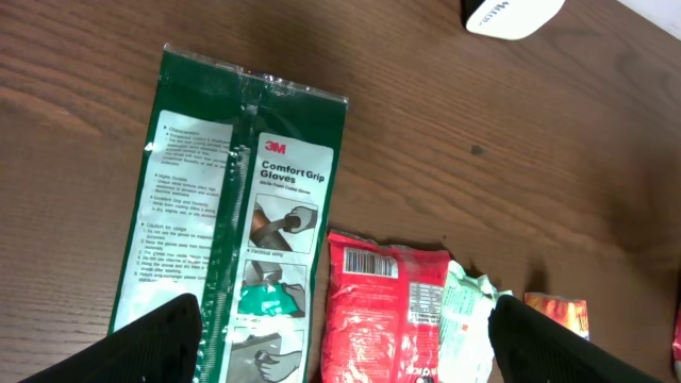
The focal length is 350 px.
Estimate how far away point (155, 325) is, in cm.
7.6
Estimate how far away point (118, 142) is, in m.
0.236
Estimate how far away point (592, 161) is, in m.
0.419
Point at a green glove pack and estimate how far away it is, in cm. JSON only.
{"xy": [245, 136], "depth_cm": 25.5}
